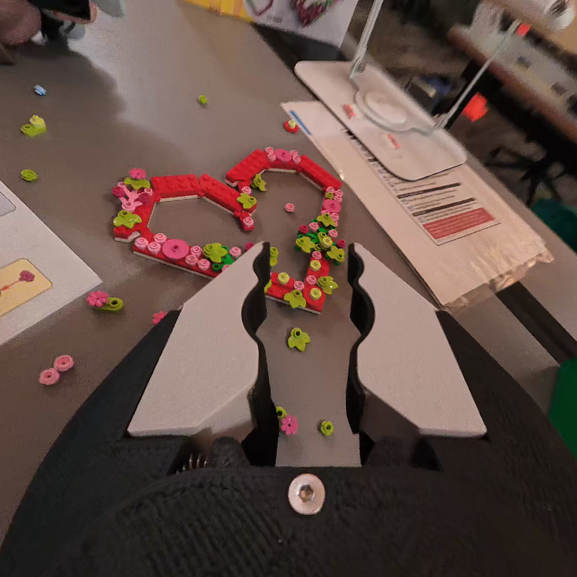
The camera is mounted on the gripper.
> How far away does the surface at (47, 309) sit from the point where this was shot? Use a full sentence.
The surface at (47, 309) sits 18.0 cm from the camera.
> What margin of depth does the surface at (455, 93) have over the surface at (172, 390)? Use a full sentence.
The additional distance from the camera to the surface at (455, 93), beyond the surface at (172, 390), is 161.6 cm.
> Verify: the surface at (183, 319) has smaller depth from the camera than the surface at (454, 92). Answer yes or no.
yes
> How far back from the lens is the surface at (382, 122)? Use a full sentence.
The surface at (382, 122) sits 37.7 cm from the camera.
